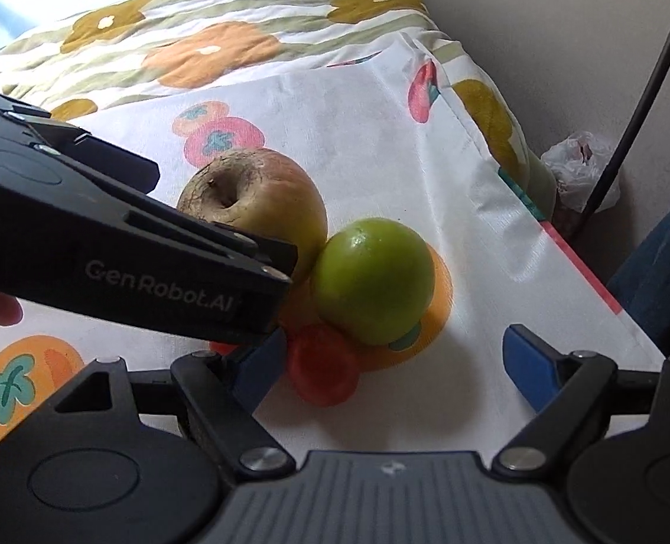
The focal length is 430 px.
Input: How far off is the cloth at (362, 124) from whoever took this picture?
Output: I'd estimate 304 millimeters.
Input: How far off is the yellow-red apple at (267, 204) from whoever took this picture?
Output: I'd estimate 176 millimeters.
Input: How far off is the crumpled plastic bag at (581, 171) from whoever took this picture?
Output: I'd estimate 660 millimeters.
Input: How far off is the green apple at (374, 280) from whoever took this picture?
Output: I'd estimate 168 millimeters.
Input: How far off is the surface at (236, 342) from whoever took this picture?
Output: I'd estimate 114 millimeters.
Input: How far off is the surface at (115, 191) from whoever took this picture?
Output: I'd estimate 105 millimeters.
